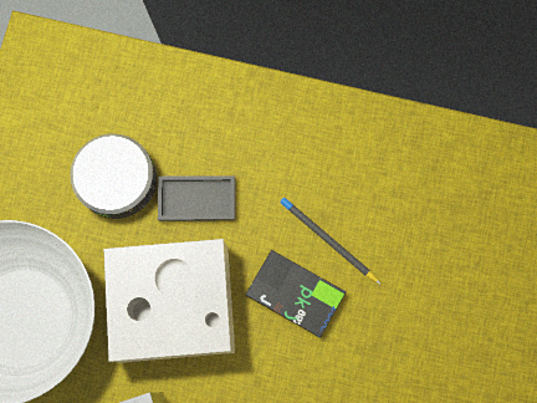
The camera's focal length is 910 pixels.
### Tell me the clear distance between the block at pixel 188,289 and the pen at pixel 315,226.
3 inches.

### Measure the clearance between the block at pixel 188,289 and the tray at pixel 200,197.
1 inch.

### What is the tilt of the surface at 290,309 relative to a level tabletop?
1°.

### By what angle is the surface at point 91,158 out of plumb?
90°.

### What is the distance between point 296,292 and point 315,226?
3 inches.

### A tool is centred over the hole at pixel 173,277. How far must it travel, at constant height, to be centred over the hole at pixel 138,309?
2 inches.

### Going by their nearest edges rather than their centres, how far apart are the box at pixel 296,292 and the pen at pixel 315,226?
1 inch.

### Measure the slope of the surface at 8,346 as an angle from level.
0°.

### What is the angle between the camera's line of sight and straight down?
12°.

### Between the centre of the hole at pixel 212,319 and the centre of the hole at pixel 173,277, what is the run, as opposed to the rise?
2 inches.

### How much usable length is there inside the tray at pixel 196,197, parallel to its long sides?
3 inches.

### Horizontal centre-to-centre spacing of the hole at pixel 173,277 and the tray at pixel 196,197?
4 inches.

